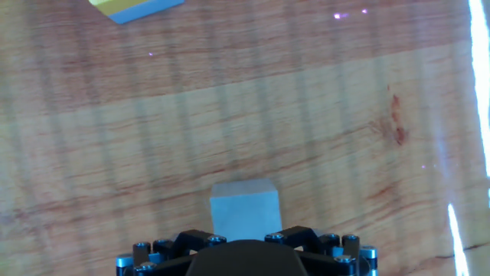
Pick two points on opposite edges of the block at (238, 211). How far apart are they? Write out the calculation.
Real span ≈ 5.5 cm
Endpoints: (211, 214), (279, 207)
Apparent span = √((279 − 211)² + (214 − 207)²) = 68 px
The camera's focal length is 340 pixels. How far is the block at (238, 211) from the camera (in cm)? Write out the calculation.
Depth = focal length × real span / apparent span = 340 × 5.5 / 68 = 27.5 cm
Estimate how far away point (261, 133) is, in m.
0.35
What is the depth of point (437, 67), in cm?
35.4
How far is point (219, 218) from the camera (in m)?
0.28
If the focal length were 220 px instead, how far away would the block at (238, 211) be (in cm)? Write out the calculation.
Depth = focal length × real span / apparent span = 220 × 5.5 / 68 = 17.8 cm
